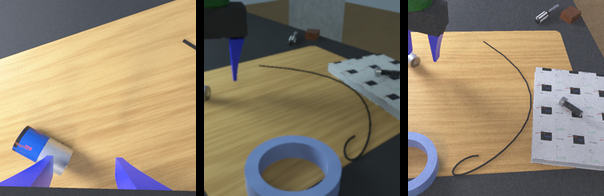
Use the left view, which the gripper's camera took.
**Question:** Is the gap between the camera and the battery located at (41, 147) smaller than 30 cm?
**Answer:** Yes.

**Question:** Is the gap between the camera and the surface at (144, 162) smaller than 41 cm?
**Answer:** Yes.

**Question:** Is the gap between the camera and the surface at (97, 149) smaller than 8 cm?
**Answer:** No.

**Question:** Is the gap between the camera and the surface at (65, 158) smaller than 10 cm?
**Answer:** No.

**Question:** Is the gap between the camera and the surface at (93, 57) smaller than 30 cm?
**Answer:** Yes.

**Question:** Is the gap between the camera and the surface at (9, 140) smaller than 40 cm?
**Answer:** Yes.

